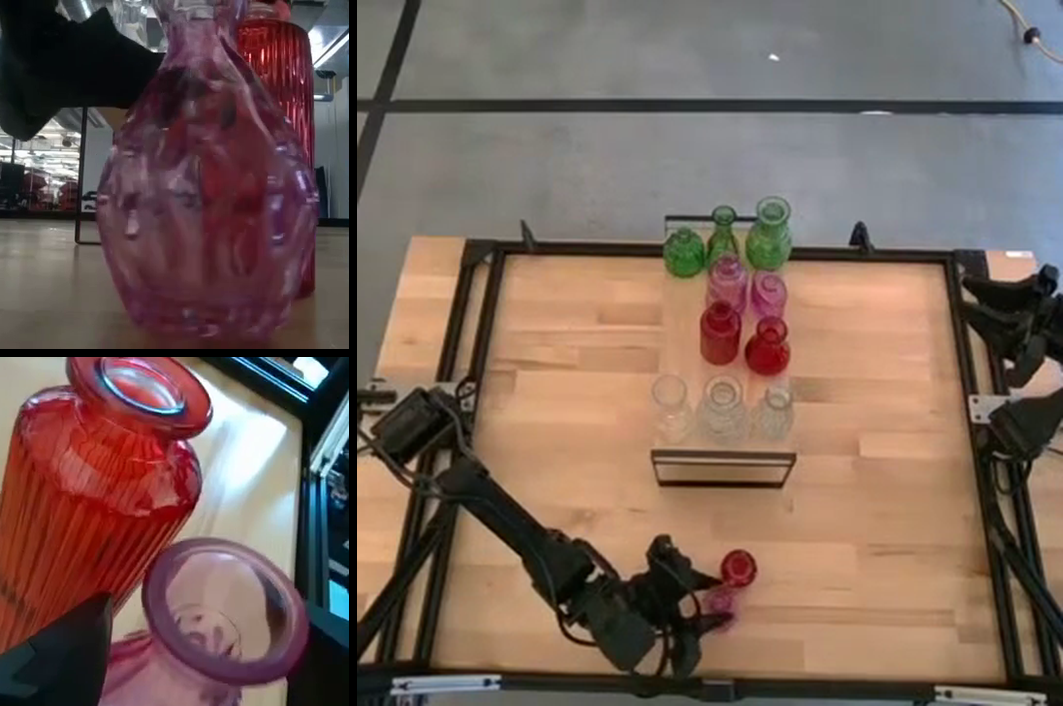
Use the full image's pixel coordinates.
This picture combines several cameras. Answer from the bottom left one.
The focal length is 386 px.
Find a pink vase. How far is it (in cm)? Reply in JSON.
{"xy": [223, 613], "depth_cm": 8.5}
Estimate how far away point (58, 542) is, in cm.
9.3
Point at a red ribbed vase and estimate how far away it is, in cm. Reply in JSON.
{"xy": [88, 511], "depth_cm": 8.5}
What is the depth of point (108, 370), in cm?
8.0
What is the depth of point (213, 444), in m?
0.35
